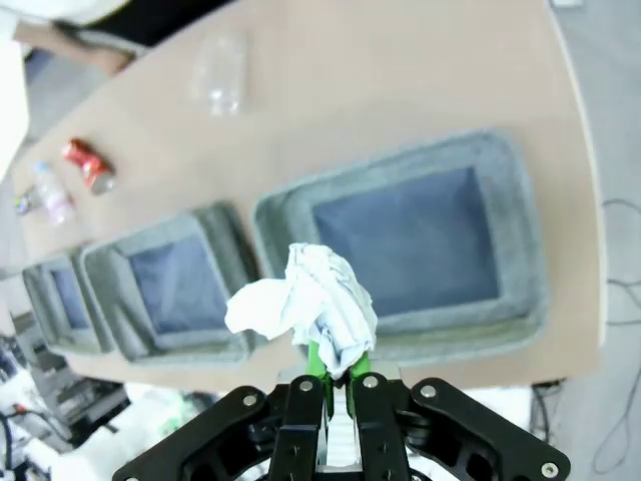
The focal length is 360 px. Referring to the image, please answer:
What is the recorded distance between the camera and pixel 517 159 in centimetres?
28.8

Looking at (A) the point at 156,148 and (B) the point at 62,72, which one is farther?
(B) the point at 62,72

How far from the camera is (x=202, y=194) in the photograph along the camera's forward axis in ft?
1.69

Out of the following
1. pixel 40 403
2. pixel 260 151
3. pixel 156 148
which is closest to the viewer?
pixel 260 151

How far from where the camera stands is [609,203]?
1010 millimetres

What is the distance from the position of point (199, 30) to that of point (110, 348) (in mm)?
593

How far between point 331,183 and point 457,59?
0.21 m

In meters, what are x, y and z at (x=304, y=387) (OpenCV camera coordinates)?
(-0.004, 0.042, 0.106)

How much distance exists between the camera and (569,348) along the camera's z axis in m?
0.38

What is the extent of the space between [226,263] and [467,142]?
1.040 ft

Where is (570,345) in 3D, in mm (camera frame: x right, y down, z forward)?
(323, 121, 381)

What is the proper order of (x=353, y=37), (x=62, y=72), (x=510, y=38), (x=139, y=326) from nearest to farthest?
(x=510, y=38), (x=353, y=37), (x=139, y=326), (x=62, y=72)

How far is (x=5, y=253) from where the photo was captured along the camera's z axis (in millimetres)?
2324

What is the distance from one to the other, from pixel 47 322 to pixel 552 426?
1897 mm

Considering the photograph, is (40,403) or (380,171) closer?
(380,171)

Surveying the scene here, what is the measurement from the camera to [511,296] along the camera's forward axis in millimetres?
386

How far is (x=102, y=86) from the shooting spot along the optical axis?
0.54m

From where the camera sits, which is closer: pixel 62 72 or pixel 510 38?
pixel 510 38

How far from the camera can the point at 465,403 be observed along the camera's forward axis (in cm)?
9.2

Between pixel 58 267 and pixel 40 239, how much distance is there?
0.11 m

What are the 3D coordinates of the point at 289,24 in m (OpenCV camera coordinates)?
(-0.036, -0.288, 0.406)

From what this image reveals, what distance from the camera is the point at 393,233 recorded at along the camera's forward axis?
16.74 inches

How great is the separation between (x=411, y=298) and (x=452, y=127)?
20.8 centimetres
